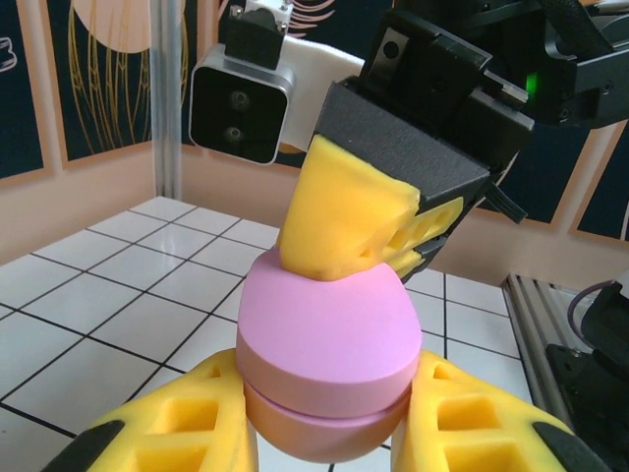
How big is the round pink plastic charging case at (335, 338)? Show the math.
Real span ≈ 3.5 cm
Endpoints: (238, 326), (418, 349)
Span in pixels = √((418 - 238)² + (349 - 326)²) = 181 px
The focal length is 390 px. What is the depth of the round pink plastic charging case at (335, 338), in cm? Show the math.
Depth = focal length · real span / span in pixels = 390 · 3.5 / 181 = 7.5 cm
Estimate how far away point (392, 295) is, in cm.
8.9
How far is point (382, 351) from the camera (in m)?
0.07
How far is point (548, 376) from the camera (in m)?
0.48
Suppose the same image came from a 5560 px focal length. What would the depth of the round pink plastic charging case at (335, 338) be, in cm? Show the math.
Depth = focal length · real span / span in pixels = 5560 · 3.5 / 181 = 107.5 cm
